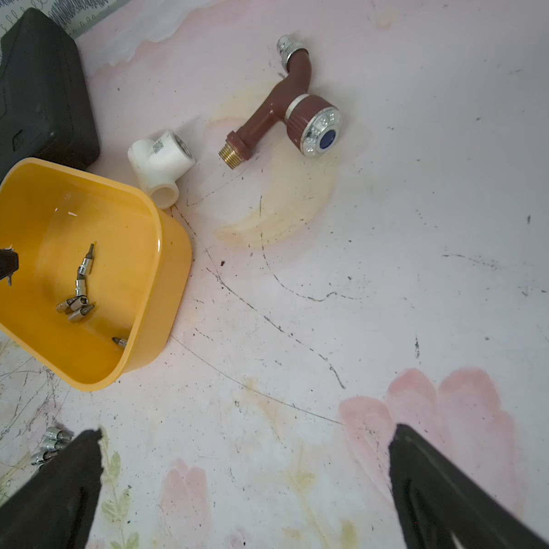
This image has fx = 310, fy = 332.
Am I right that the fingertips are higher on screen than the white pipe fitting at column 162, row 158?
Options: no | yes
no
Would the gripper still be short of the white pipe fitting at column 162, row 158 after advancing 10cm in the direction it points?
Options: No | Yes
Yes
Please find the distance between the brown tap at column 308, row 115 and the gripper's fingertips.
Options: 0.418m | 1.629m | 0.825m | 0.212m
0.212m
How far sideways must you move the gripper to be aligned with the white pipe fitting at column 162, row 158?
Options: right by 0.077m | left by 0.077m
left by 0.077m
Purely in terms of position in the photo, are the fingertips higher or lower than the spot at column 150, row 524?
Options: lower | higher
higher
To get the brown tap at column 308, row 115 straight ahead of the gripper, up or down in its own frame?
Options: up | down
up
